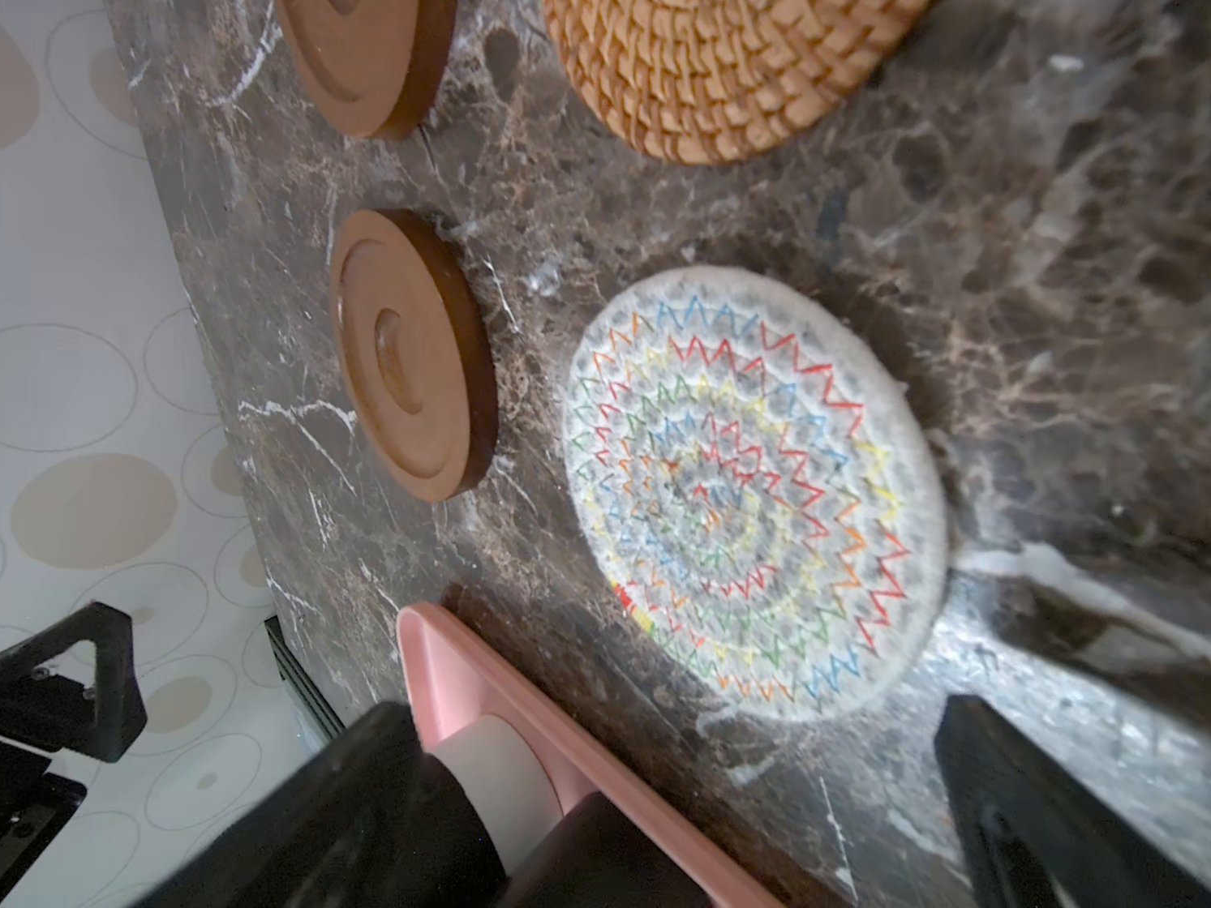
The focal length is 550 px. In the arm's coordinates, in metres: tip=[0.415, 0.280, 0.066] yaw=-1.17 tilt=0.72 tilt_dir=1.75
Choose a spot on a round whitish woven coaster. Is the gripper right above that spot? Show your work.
Round whitish woven coaster: at (753, 477)
Spot straight below the gripper: (793, 604)
Error right in the image ≈ -0.012 m
Error up in the image ≈ 0.027 m
Image right, in the arm's axes = (cos(yaw), sin(yaw)) = (cos(-1.17), sin(-1.17)) = (0.390, -0.921)
Image up, in the arm's axes = (-sin(yaw), cos(yaw)) = (0.921, 0.390)
Move = error right × image right + error up × image up = -0.012 × (0.390, -0.921) + 0.027 × (0.921, 0.390) = (0.020, 0.022) m
Target = tip + move = (0.415, 0.280) + (0.020, 0.022) = (0.435, 0.302) m
Length of the move = √(0.020² + 0.022²) = 0.030 m
Lined up (within 0.02 m)? 0.030 ≥ 0.02, so no
